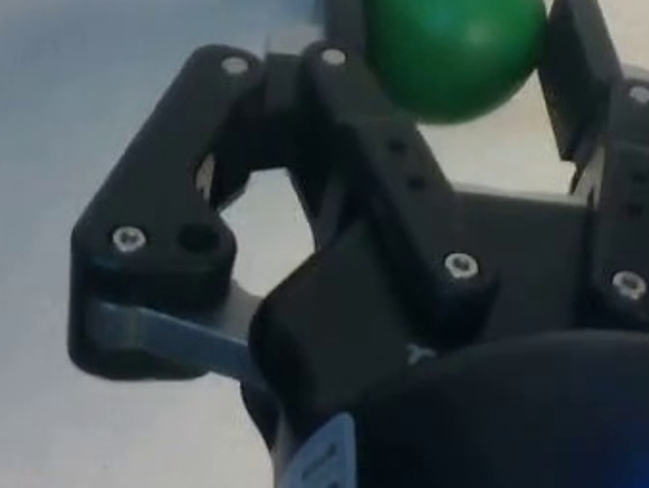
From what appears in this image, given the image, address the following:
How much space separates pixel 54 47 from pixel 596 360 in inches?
7.57

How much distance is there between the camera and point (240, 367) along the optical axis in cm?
15.0

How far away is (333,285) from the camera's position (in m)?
0.143

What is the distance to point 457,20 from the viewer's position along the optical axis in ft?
0.716

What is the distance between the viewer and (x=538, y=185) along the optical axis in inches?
12.39

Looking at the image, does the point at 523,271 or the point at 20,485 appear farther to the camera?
the point at 20,485

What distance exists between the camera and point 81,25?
0.273 meters

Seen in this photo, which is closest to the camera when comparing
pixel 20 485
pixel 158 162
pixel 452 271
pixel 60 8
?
pixel 452 271

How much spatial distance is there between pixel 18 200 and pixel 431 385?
21.3 cm

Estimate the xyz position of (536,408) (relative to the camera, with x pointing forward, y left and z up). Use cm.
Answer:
(11.4, -2.0, -1.6)

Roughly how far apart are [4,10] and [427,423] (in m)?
0.190

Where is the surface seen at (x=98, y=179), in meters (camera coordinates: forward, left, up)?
(0.306, 0.059, 0.017)

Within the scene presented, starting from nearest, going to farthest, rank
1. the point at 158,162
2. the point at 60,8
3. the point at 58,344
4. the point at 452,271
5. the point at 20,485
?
the point at 452,271
the point at 158,162
the point at 60,8
the point at 58,344
the point at 20,485

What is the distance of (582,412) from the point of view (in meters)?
0.114

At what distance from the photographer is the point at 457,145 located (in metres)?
0.304

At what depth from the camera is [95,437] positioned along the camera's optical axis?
0.377 metres

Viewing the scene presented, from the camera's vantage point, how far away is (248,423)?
0.377 meters

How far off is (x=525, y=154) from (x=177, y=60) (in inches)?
3.74

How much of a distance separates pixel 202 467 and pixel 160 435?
0.071ft

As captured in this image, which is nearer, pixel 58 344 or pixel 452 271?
pixel 452 271

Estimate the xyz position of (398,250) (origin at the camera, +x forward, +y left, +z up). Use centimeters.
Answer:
(14.3, -0.9, -0.1)

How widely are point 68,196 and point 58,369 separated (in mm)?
69
